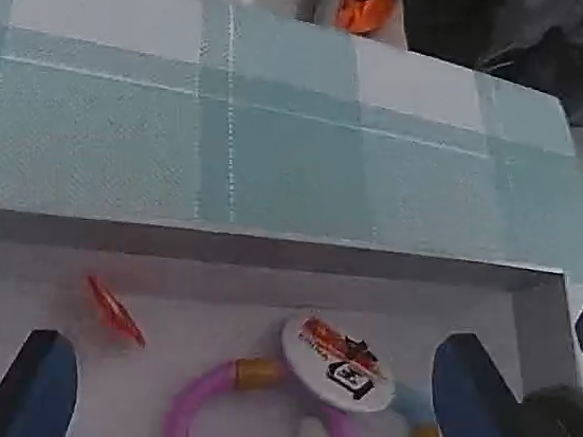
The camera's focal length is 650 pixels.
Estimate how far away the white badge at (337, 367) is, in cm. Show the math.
Physical size ≈ 4.0 cm
Edge pixels: (290, 320), (380, 409)
Size in the image = sqrt((380 - 290)^2 + (409 - 320)^2) = 127 px
Distance = focal length * physical size / size in the image = 650 * 4.0 / 127 = 20.5 cm
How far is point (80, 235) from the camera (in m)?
0.140
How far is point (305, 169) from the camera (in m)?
0.239
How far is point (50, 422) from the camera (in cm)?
9.8
